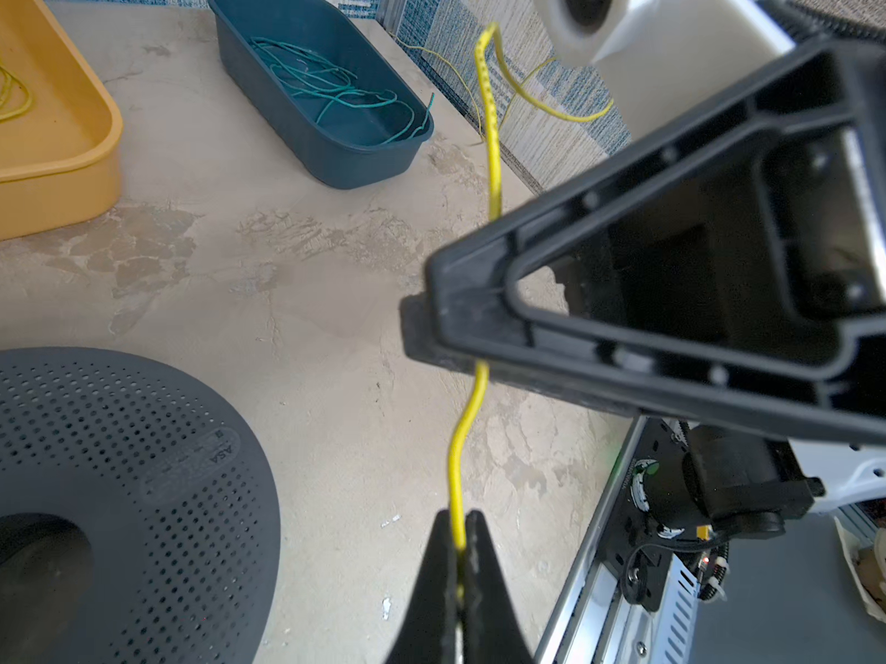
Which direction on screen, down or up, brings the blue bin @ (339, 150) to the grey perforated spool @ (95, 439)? Down
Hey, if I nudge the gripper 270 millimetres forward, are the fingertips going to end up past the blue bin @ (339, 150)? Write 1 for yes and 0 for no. 0
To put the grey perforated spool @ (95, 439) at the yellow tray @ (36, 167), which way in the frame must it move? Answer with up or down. Up
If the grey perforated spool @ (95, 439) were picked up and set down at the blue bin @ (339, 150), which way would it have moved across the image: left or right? Right
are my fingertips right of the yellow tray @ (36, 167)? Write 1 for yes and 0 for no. 1
